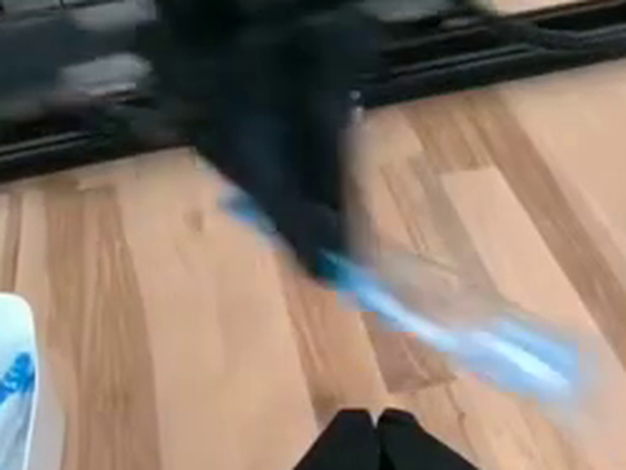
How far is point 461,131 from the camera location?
644 millimetres

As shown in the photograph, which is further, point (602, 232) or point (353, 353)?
point (602, 232)

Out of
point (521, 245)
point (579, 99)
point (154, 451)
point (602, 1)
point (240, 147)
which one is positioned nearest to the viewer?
point (240, 147)

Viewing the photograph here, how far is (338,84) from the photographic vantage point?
0.850 feet

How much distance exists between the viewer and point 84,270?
1.844 feet

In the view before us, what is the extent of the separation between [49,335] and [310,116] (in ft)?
1.062

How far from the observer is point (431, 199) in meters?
0.584

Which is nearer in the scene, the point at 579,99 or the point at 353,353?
the point at 353,353

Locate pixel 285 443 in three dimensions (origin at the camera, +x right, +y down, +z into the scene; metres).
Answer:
(-0.015, 0.114, 0.437)

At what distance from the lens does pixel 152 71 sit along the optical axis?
253 millimetres

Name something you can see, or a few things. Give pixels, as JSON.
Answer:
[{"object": "toothbrush", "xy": [461, 333]}]

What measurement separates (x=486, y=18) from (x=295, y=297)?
362 mm

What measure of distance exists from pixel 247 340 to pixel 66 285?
0.467 feet

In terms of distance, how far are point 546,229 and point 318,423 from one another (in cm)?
21.4

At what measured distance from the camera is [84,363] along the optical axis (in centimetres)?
49.5

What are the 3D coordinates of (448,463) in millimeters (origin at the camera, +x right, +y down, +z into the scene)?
(14, 24, 86)

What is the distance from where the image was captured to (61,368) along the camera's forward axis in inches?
19.40

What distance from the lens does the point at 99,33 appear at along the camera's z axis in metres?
0.239
